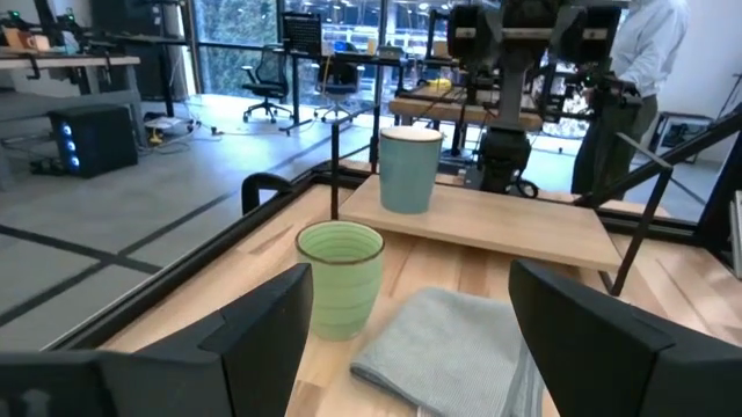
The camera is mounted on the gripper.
Query: Ranked by vertical place in the image, with rank 1 nearest the top edge, which of the light green mug at <339, 244> or the teal-blue mug at <410, 144> has the lower-numbered rank?
Result: The teal-blue mug.
Query: Trimming the image upward from its lower edge, which of the teal-blue mug at <410, 144> or the light green mug at <339, 244> is the last to be trimmed off?
Result: The teal-blue mug.
